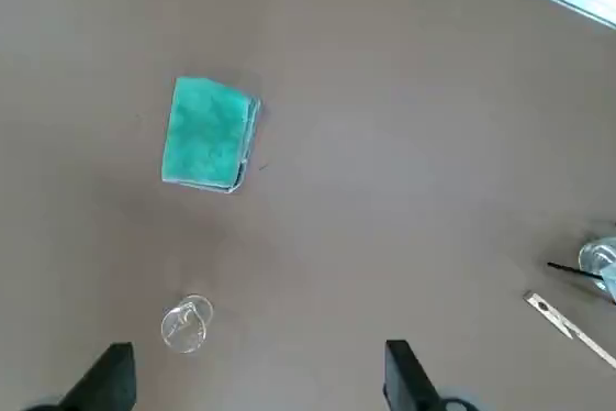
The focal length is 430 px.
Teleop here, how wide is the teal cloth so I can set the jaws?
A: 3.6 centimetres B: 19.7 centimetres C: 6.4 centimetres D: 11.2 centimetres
D
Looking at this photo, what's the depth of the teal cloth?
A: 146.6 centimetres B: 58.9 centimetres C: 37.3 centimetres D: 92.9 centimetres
B
